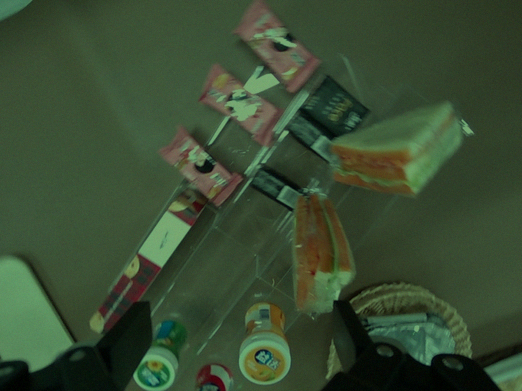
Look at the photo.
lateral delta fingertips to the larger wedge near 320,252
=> right by 6.3 centimeters
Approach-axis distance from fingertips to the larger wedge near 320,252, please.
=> 14.7 centimeters
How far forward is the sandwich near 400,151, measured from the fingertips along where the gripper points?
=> 13.1 centimeters
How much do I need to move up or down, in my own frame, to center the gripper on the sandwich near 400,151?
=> up by 7.6 centimeters
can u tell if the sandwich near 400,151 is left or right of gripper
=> right
